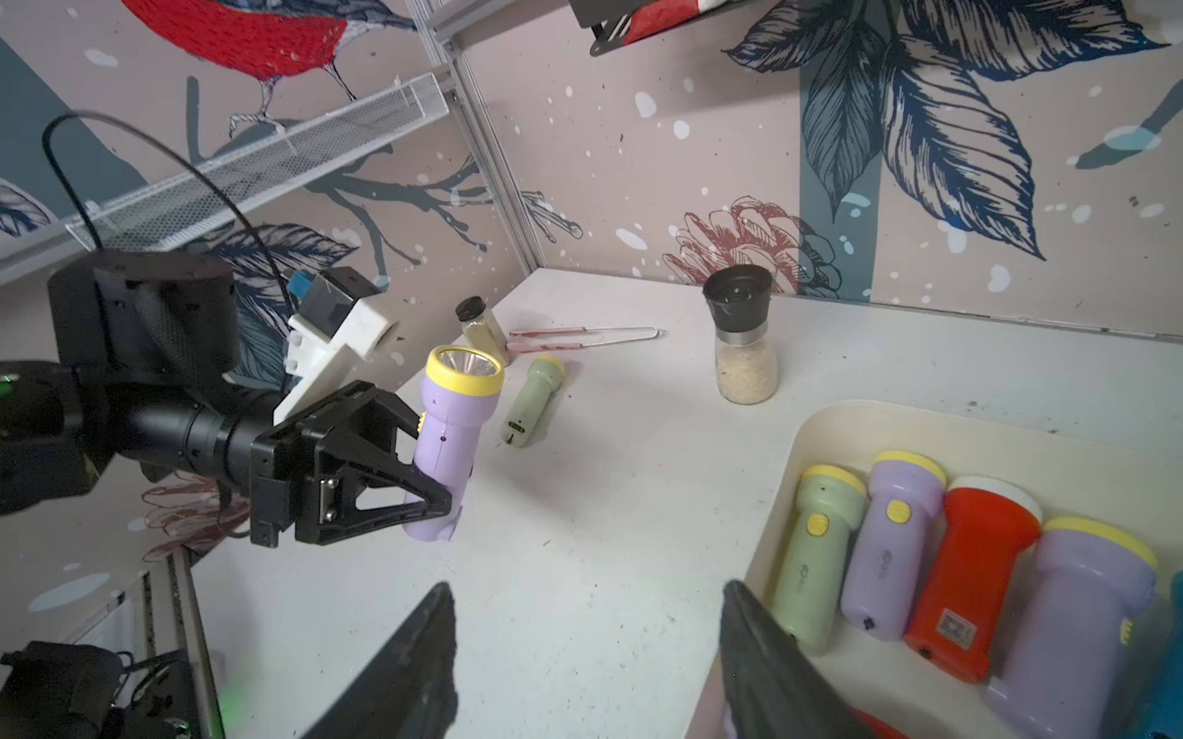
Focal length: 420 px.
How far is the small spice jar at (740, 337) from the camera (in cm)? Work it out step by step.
True span ≈ 13.5 cm
Opposite edges: (736, 265), (744, 404)
Span in the image = sqrt((744 - 736)^2 + (404 - 265)^2) = 139 px
Depth = focal length * true span / span in the image = 420 * 13.5 / 139 = 40.8 cm
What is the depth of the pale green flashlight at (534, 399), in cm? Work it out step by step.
True span ≈ 11.6 cm
Opposite edges: (513, 445), (554, 357)
Span in the image = sqrt((554 - 513)^2 + (445 - 357)^2) = 97 px
Depth = focal length * true span / span in the image = 420 * 11.6 / 97 = 50.2 cm
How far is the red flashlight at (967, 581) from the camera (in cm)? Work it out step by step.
True span ≈ 11.8 cm
Opposite edges: (936, 664), (1004, 483)
Span in the image = sqrt((1004 - 936)^2 + (664 - 483)^2) = 193 px
Depth = focal length * true span / span in the image = 420 * 11.8 / 193 = 25.7 cm
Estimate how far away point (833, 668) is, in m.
0.272
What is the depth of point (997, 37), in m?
0.347
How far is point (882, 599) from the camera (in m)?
0.261
